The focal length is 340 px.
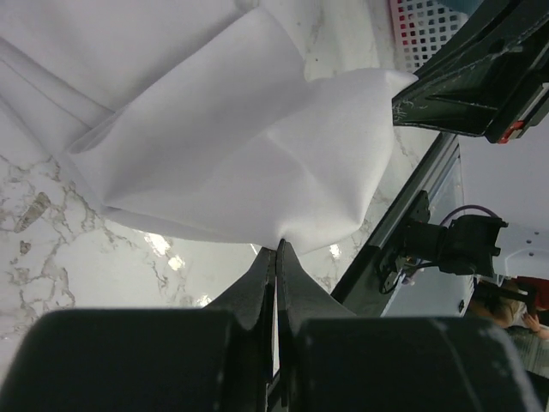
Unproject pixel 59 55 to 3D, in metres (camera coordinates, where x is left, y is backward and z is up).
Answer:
(0.130, -0.196, 0.090)

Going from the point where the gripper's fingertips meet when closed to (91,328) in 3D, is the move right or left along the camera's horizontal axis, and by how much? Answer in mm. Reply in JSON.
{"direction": "left", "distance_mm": 17}

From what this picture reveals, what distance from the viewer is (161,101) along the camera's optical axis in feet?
0.760

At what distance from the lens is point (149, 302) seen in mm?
261

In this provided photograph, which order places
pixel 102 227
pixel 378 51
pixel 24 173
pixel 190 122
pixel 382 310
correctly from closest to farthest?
1. pixel 24 173
2. pixel 102 227
3. pixel 190 122
4. pixel 378 51
5. pixel 382 310

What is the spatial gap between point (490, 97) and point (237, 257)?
0.240 m

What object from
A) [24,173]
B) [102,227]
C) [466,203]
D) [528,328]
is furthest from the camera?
[528,328]

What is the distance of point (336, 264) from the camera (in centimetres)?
45.1

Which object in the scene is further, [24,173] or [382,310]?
[382,310]

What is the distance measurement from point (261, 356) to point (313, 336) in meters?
0.019

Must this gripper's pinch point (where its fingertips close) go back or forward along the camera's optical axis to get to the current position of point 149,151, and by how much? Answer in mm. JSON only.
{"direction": "forward", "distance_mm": 82}

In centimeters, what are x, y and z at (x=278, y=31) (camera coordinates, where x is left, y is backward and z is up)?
(0.1, -29.7, 15.6)

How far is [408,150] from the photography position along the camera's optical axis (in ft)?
1.863

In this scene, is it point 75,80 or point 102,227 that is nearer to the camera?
point 75,80

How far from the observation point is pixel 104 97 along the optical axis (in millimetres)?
217

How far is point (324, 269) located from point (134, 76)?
1.007 feet

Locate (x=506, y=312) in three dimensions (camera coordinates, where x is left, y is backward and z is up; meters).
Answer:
(-2.305, -3.378, -1.061)

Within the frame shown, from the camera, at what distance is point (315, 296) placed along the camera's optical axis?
86mm

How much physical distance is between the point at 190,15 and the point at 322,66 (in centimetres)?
16.7

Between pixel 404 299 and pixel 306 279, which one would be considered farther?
pixel 404 299

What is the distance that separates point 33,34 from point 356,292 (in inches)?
17.89

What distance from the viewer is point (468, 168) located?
777 mm

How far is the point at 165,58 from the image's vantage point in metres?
0.243

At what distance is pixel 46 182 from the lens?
0.657 ft

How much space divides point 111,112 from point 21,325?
143mm

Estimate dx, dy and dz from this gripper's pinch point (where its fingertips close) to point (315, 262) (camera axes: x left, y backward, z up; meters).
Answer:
(-0.046, -0.265, -0.049)

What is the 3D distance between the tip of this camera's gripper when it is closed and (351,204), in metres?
0.047
